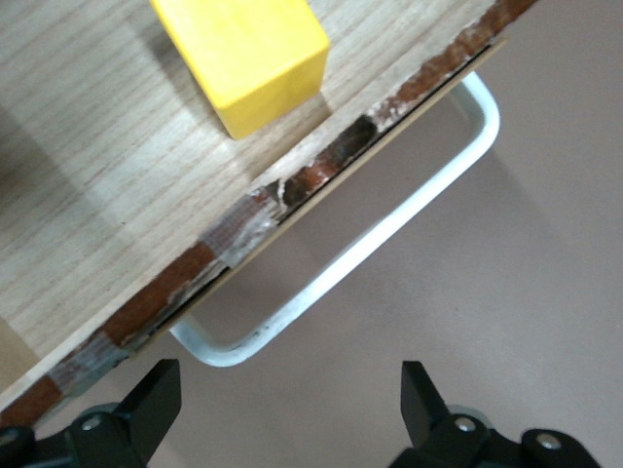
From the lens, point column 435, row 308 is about 305 mm away.
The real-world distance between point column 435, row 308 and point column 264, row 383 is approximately 149 mm.
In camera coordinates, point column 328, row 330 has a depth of 301 mm.
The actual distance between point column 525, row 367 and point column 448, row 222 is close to 134 mm.
